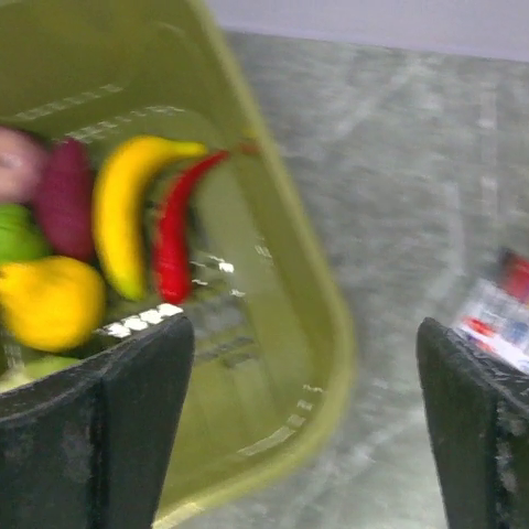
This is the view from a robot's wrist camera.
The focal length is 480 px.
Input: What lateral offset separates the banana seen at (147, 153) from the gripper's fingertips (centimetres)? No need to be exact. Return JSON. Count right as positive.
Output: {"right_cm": -16}
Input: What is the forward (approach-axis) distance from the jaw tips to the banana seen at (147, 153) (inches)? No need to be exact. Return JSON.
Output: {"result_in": 11}
